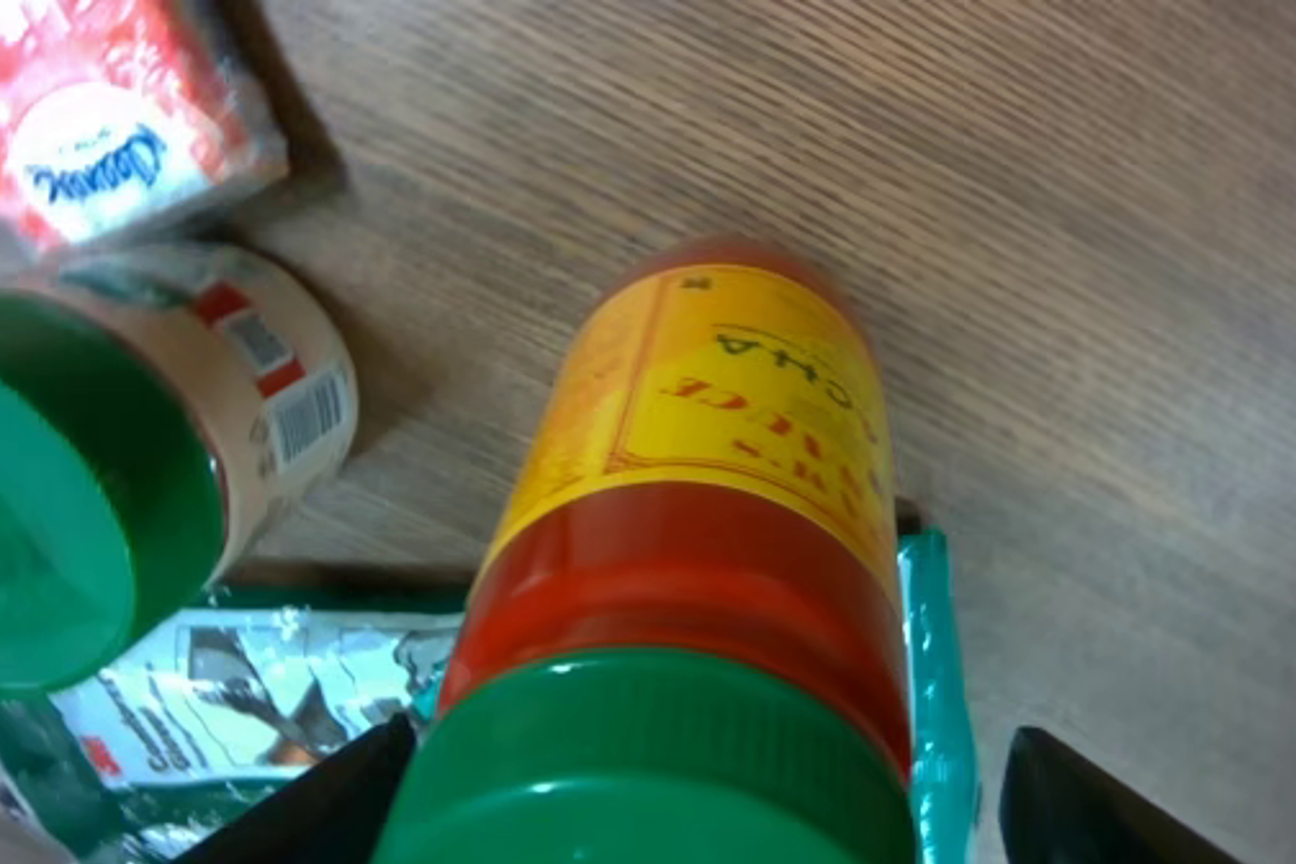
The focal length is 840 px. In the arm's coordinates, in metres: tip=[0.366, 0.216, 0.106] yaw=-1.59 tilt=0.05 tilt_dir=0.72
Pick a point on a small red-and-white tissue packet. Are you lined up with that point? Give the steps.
Small red-and-white tissue packet: at (91, 99)
Spot straight below the gripper: (728, 422)
Gap right in the image ≈ -0.121 m
Gap up in the image ≈ 0.072 m
Image right, in the arm's axes = (cos(yaw), sin(yaw)) = (cos(-1.59), sin(-1.59)) = (-0.019, -1.000)
Image up, in the arm's axes = (-sin(yaw), cos(yaw)) = (1.000, -0.019)
Move = gap right × image right + gap up × image up = -0.121 × (-0.019, -1.000) + 0.072 × (1.000, -0.019) = (0.074, 0.120) m
Target = tip + move = (0.366, 0.216) + (0.074, 0.120) = (0.440, 0.336) m
Length of the move = √(0.074² + 0.120²) = 0.141 m
Lined up (within 0.02 m)? 0.141 ≥ 0.02, so no
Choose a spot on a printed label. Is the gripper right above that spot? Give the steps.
Printed label: at (721, 394)
Spot straight below the gripper: (728, 422)
Gap right in the image ≈ 0.000 m
Gap up in the image ≈ 0.035 m
Image right, in the arm's axes = (cos(yaw), sin(yaw)) = (cos(-1.59), sin(-1.59)) = (-0.019, -1.000)
Image up, in the arm's axes = (-sin(yaw), cos(yaw)) = (1.000, -0.019)
Move = gap right × image right + gap up × image up = 0.000 × (-0.019, -1.000) + 0.035 × (1.000, -0.019) = (0.035, -0.001) m
Target = tip + move = (0.366, 0.216) + (0.035, -0.001) = (0.401, 0.215) m
Length of the move = √(0.035² + (-0.001)²) = 0.035 m
Lined up (within 0.02 m)? 0.035 ≥ 0.02, so no
